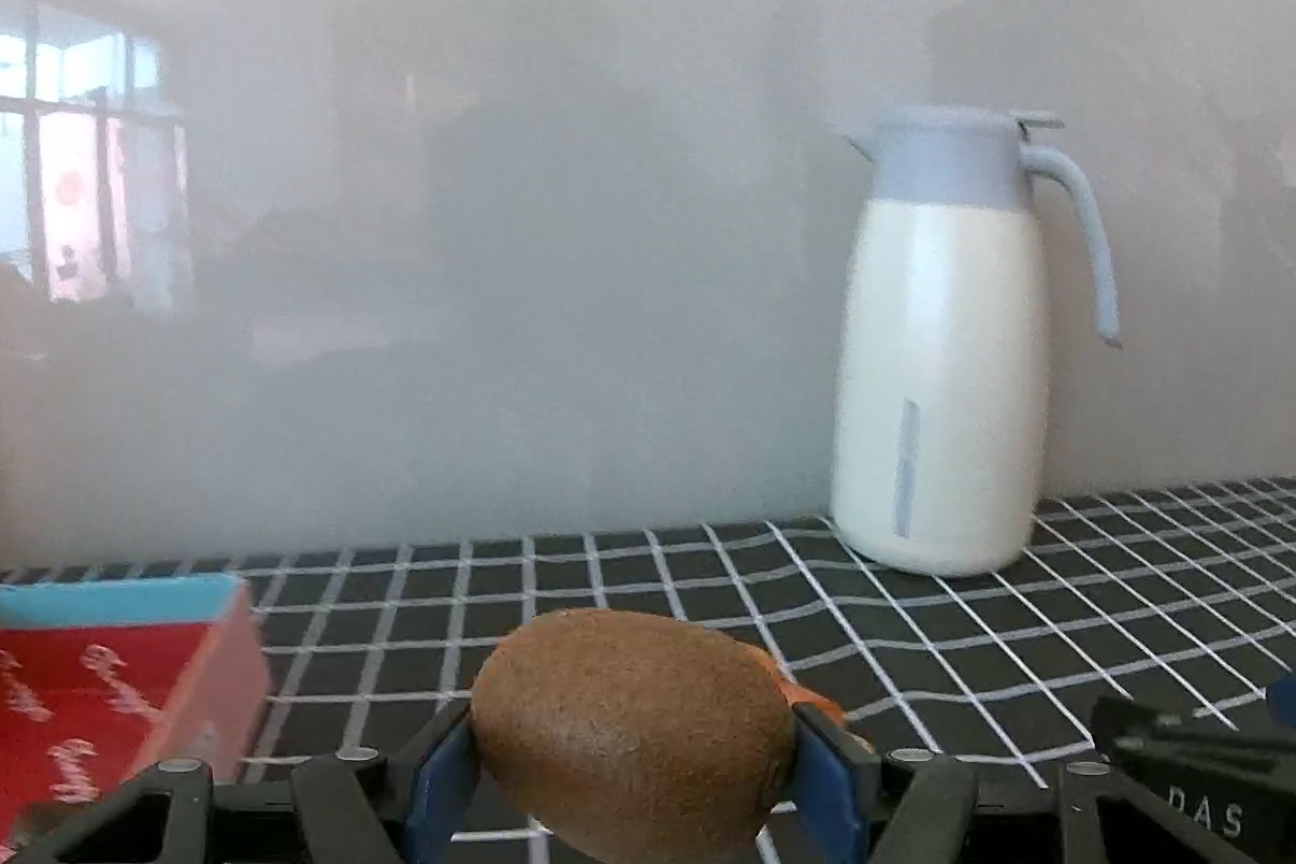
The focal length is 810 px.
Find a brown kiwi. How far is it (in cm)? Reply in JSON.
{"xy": [637, 734], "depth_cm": 11.6}
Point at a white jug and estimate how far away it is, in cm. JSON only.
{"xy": [942, 371], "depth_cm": 39.2}
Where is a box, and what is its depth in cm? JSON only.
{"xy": [46, 691], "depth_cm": 31.6}
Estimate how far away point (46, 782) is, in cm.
25.6
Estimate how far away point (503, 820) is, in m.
0.268
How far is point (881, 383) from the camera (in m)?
0.413
